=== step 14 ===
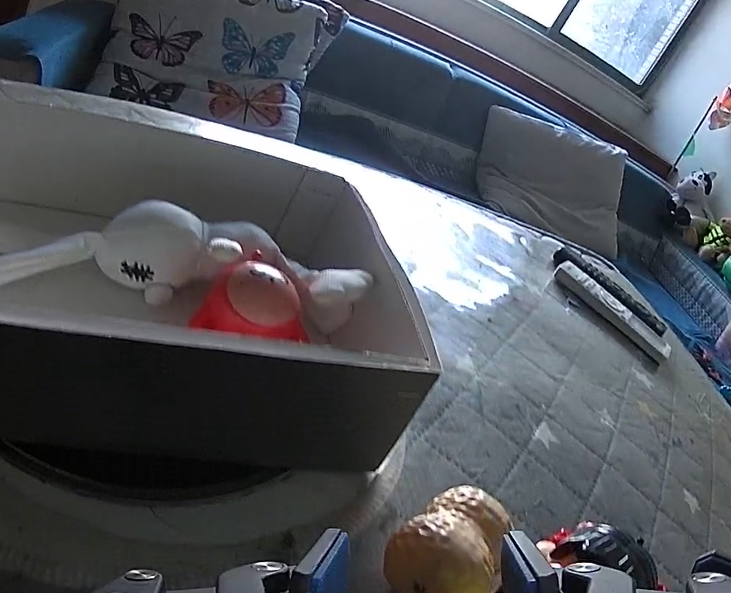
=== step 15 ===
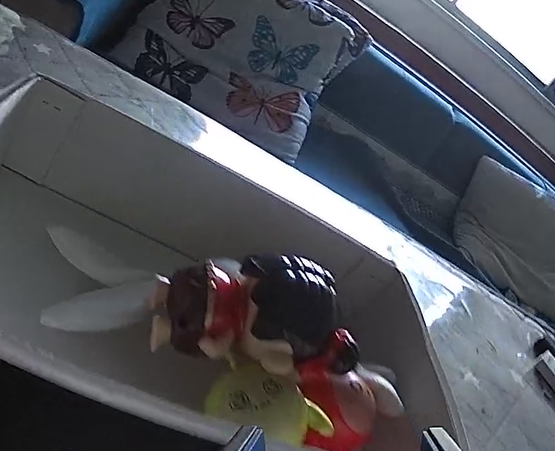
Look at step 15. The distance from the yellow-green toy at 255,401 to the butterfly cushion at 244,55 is 138 cm.
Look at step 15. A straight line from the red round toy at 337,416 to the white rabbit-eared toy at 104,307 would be 12 cm long.
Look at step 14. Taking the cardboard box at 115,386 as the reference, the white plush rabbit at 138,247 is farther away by 8 cm.
